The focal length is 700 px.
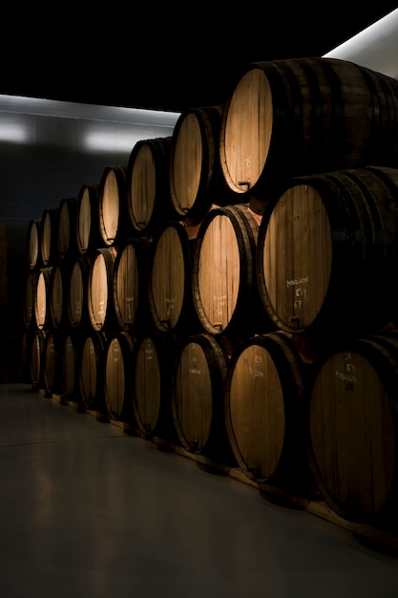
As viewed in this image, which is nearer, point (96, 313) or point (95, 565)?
point (95, 565)

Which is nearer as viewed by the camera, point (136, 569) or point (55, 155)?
point (136, 569)

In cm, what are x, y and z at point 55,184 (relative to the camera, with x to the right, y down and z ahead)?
(-218, -174, 1059)

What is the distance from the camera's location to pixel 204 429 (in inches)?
168

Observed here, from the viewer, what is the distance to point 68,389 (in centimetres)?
746

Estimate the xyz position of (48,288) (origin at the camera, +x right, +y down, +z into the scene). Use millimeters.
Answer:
(-1796, -119, 8281)

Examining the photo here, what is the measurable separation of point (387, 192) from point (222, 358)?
161 centimetres

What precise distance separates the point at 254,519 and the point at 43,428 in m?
3.22

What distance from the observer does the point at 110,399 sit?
238 inches

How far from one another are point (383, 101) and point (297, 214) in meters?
0.92

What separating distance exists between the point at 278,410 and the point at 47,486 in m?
1.44

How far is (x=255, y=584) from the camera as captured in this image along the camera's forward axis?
2.45 metres

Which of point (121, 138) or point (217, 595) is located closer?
point (217, 595)

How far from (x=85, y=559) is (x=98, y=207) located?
13.8 feet

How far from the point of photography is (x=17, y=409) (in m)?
7.34

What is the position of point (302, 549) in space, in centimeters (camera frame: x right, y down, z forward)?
(42, 101, 280)

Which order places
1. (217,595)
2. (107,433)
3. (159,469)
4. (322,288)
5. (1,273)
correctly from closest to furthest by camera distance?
(217,595) < (322,288) < (159,469) < (107,433) < (1,273)

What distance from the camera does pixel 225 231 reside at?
4043 mm

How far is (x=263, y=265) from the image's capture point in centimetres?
363

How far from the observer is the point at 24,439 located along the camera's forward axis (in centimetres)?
549

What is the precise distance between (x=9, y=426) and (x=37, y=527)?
3.16 meters

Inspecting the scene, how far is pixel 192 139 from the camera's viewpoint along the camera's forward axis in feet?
15.1

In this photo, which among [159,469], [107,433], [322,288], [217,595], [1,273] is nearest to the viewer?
[217,595]
